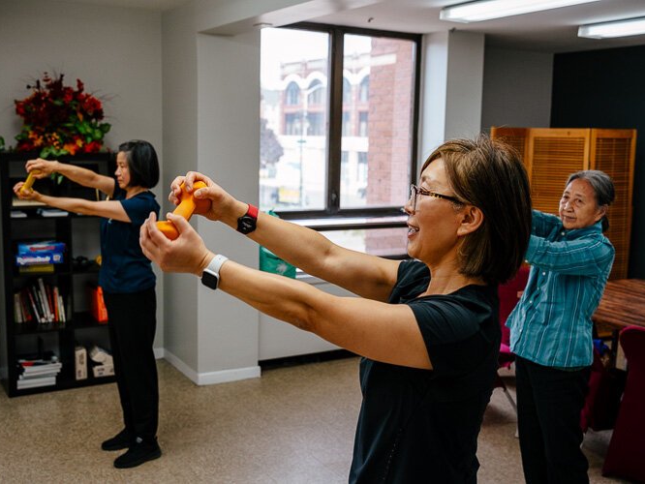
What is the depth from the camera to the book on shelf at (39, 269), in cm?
460.2
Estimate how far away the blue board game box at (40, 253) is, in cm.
459.4
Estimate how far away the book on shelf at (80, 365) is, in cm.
480.9
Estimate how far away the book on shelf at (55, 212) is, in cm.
462.5
